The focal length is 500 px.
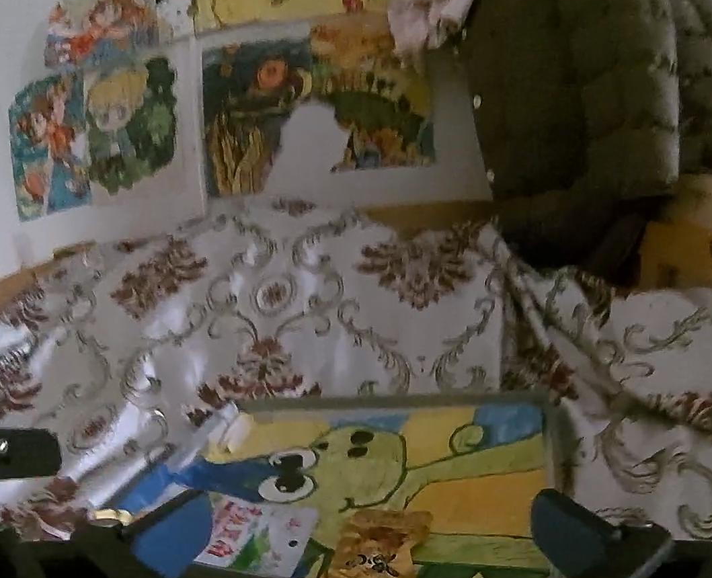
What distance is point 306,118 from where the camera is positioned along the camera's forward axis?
113.9 cm

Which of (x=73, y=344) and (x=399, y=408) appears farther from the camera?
(x=73, y=344)

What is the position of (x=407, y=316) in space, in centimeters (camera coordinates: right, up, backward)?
(6.8, -3.7, -66.5)

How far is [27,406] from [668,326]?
773mm

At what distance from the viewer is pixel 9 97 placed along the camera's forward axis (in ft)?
3.582

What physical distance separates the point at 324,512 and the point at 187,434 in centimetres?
23.0

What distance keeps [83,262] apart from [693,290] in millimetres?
1117

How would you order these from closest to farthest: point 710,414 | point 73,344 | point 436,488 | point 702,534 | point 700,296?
point 702,534 → point 710,414 → point 436,488 → point 700,296 → point 73,344

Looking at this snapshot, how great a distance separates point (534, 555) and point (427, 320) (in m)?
0.388

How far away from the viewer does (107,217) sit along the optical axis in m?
1.168

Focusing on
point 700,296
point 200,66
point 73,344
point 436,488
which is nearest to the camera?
point 436,488

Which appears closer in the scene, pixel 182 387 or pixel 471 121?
pixel 182 387

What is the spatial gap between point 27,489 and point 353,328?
0.448 meters

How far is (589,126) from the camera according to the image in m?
0.649

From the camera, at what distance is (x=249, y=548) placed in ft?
1.147

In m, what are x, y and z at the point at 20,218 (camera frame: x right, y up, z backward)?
(-0.922, 0.234, -1.163)

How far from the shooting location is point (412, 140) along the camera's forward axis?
115.0cm

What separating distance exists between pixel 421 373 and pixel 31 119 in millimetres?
1237

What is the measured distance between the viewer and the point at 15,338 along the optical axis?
2.333 ft

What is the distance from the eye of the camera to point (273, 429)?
21.33 inches

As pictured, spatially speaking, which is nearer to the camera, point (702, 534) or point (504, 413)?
point (702, 534)

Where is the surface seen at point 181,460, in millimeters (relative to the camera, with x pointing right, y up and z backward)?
(-180, -169, -469)

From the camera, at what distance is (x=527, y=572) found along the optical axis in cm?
28.2
